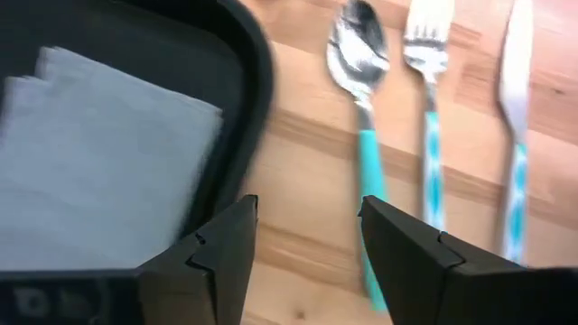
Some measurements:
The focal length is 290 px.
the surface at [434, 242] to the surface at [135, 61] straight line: 21 cm
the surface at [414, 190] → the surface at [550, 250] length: 10 cm
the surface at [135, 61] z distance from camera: 20 cm
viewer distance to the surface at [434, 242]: 7 cm
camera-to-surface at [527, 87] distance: 20 cm
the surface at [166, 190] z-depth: 18 cm
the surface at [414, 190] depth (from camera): 19 cm
